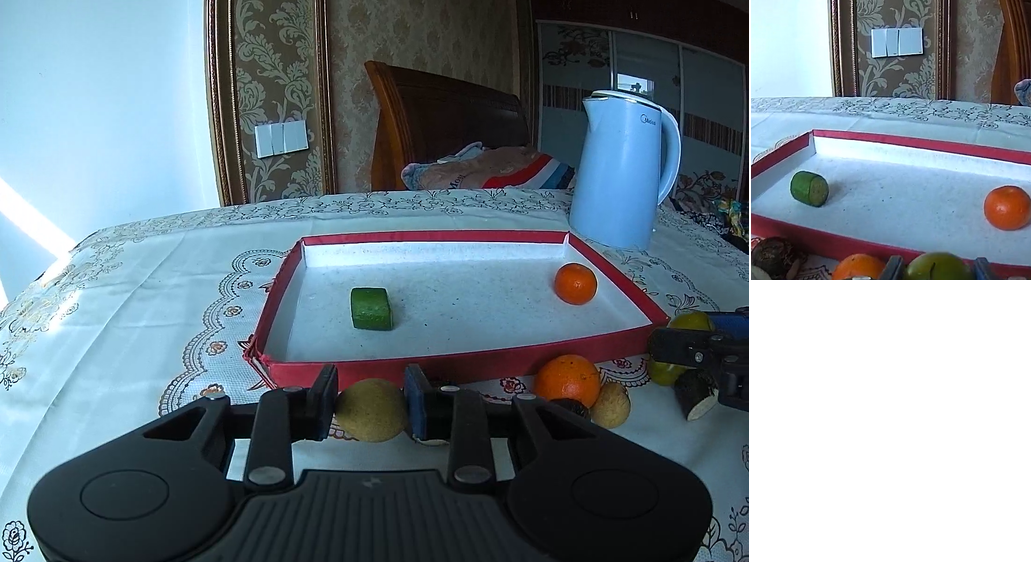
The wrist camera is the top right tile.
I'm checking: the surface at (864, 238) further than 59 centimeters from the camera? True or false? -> False.
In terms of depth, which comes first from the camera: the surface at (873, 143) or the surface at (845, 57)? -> Looks like the surface at (873, 143).
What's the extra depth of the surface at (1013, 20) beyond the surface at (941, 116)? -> By about 54.5 centimeters.
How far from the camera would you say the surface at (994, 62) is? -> I'd say 129.6 centimeters.
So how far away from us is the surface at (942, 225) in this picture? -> 29.6 centimeters or so.
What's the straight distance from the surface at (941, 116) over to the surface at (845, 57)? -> Somewhere around 49.5 centimeters.
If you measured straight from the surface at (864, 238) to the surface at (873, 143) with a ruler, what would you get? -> They're about 16.1 centimeters apart.
